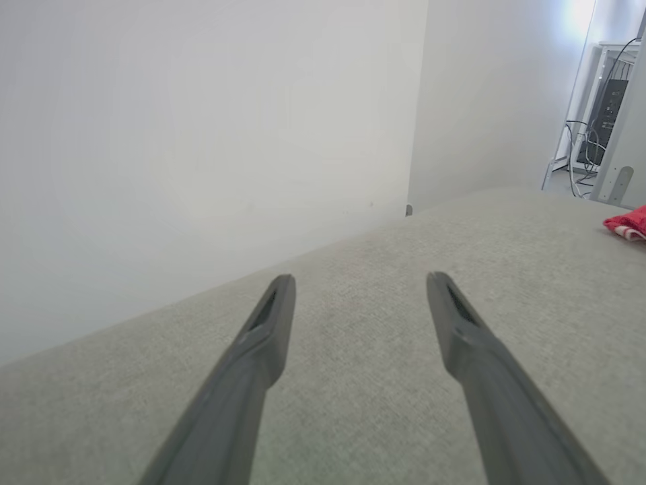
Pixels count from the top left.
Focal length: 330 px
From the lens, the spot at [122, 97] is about 32.6 centimeters away.
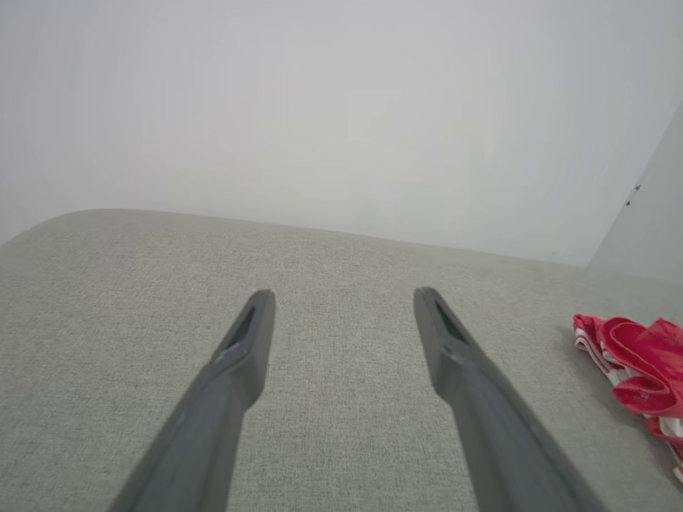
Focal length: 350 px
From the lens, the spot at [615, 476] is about 23.7 centimeters away.
